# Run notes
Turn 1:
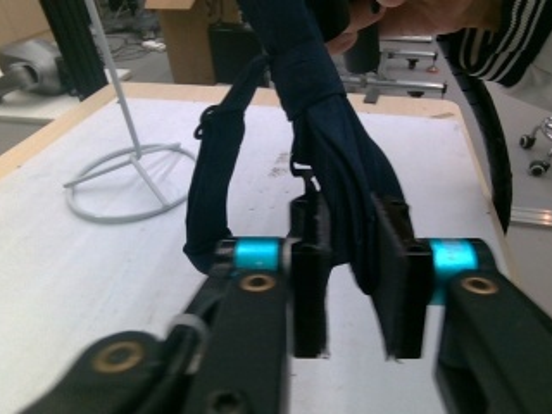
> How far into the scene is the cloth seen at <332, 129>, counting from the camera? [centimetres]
8.9 centimetres.
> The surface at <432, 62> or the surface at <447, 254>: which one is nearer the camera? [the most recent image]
The surface at <447, 254>.
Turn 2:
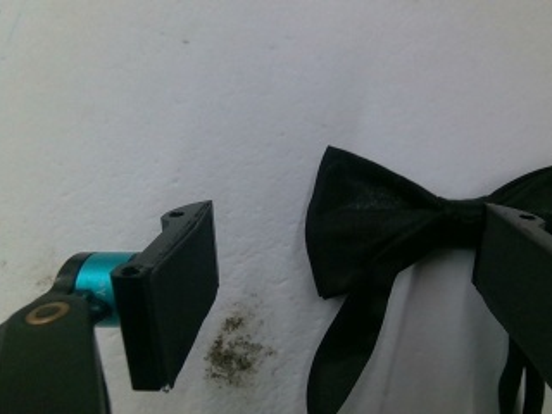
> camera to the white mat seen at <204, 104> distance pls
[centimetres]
14.5 centimetres.
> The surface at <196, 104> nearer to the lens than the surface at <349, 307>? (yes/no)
No.
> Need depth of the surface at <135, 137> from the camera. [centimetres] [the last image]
14.8 centimetres.
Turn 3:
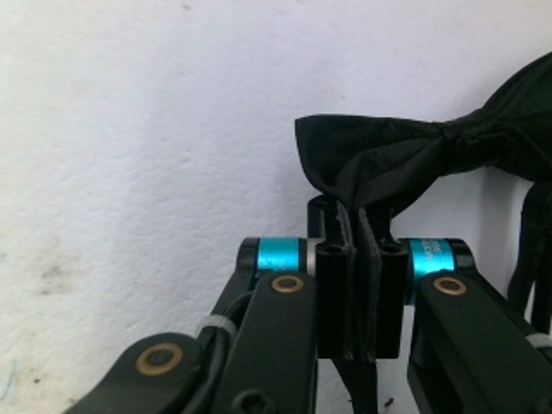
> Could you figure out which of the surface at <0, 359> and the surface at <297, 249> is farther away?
The surface at <0, 359>.
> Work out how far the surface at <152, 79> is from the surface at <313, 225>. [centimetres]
8.4 centimetres.
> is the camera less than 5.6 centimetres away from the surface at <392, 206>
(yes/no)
No.
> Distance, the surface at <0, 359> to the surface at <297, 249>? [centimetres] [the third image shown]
12.0 centimetres.
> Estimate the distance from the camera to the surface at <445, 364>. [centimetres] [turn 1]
7.0 centimetres.
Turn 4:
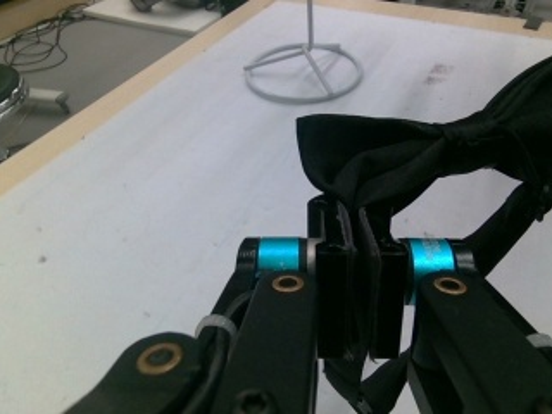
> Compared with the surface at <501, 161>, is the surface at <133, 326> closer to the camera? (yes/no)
No.
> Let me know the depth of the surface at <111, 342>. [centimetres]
24.0 centimetres.
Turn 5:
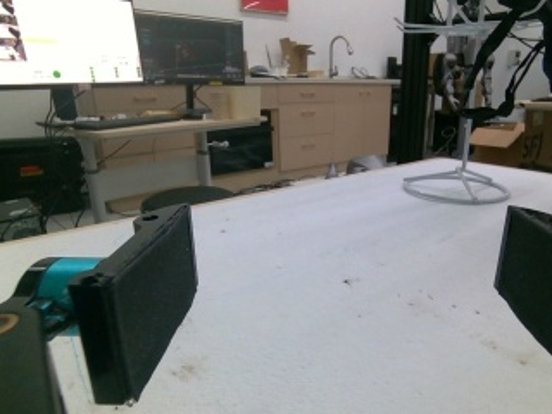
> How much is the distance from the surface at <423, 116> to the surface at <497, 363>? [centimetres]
143.0 centimetres.
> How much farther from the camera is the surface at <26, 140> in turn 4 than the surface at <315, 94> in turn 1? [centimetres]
147.4 centimetres.
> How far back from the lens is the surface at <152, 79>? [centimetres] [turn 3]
13.7 centimetres.
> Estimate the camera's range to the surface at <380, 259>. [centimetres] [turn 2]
10.0 centimetres.
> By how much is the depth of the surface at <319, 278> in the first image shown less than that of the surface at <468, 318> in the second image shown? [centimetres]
3.4 centimetres.
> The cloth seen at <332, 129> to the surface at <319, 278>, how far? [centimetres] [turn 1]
3.5 centimetres.
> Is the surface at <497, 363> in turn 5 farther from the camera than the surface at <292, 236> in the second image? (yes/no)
Yes.
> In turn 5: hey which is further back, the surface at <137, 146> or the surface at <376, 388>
The surface at <137, 146>.
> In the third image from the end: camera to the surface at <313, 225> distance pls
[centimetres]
9.4 centimetres.
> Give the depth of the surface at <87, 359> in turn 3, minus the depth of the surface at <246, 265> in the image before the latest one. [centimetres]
4.8 centimetres.
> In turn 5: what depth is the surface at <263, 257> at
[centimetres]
31.8 centimetres.
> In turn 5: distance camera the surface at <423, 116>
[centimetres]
145.4 centimetres.
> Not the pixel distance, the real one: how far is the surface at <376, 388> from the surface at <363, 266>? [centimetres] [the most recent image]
12.8 centimetres.
